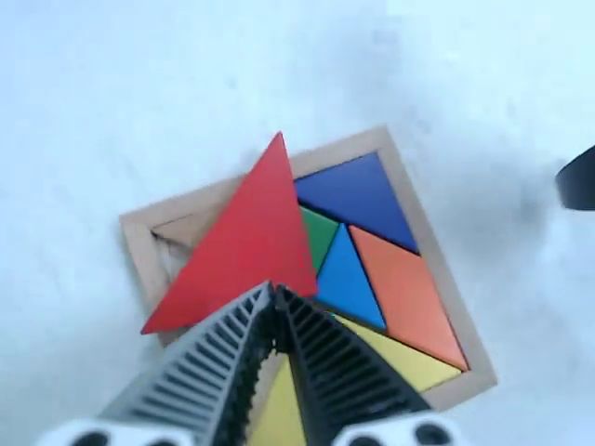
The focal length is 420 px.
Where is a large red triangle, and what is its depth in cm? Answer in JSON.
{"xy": [244, 243], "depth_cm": 17.0}
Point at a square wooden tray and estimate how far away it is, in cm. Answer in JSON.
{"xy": [138, 243], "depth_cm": 16.9}
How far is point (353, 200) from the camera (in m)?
0.180
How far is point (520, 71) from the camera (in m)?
0.210
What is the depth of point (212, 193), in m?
0.175
